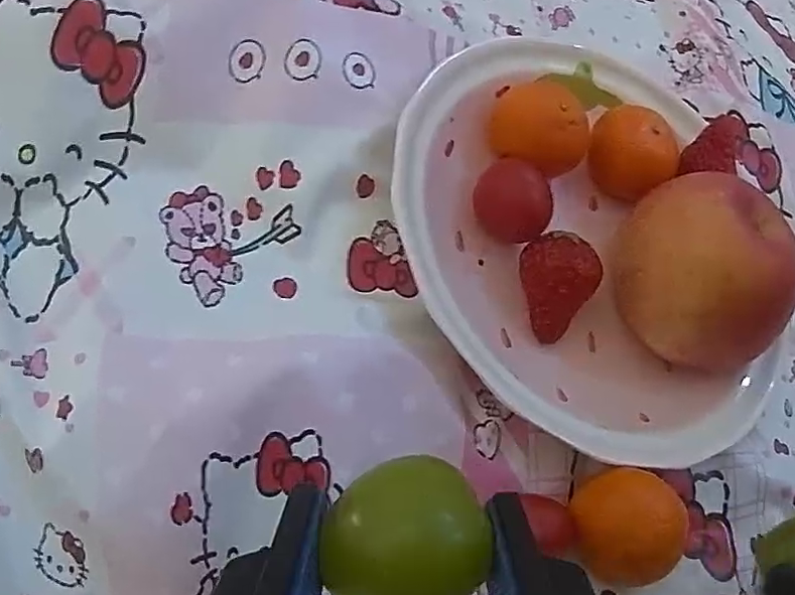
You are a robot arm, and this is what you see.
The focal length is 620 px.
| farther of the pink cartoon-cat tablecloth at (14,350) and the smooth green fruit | the pink cartoon-cat tablecloth |
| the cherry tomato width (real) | 1.3 inches |
